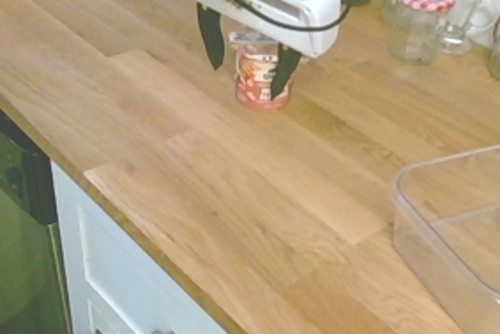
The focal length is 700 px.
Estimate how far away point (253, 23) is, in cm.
73.7
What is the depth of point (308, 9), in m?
0.670
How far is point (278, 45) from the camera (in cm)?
74.6
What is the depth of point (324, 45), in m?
0.703
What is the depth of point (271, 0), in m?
0.705
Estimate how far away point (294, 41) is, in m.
0.719
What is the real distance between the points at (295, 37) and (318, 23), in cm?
4.2
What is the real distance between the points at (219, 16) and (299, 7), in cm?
12.9
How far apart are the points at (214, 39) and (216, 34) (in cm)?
0.8
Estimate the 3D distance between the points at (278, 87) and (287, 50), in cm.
5.9
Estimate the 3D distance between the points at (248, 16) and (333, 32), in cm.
9.4
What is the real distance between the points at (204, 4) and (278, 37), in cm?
10.4
